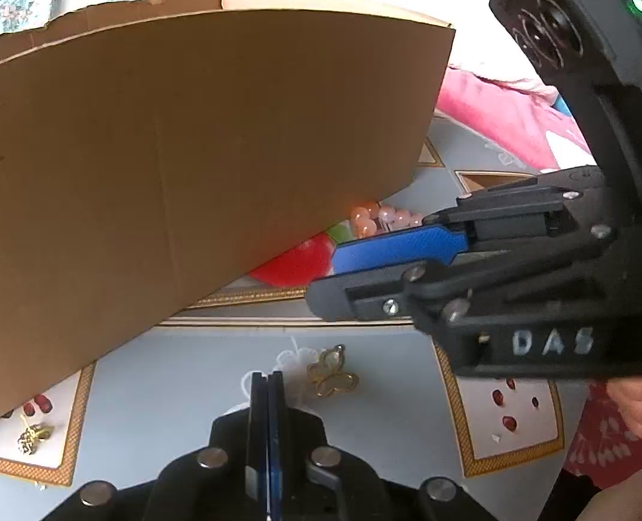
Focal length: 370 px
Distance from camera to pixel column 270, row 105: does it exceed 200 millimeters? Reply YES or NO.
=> NO
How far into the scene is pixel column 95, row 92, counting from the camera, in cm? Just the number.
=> 6.3
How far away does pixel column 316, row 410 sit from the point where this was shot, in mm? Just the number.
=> 119
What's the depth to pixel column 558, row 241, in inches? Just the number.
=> 3.4
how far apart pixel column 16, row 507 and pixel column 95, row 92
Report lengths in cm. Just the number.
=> 12.9
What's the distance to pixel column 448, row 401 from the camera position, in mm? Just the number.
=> 129
